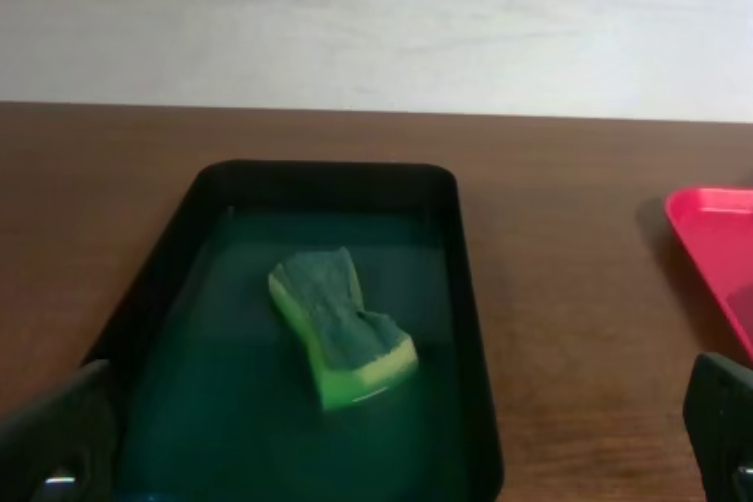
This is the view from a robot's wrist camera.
The gripper needs to line up with the green sponge; what side-to-side move does that take? Report lengths in metres. Answer in a sentence.
Answer: Seen from the wrist camera, the green sponge is offset from the fingertips by 0.025 m to the left.
Given the gripper's current pointing direction, how far ahead of the fingertips is the green sponge? Report lengths in metres. Answer in a sentence.
Answer: To be level with the green sponge, the gripper must still advance 0.153 m.
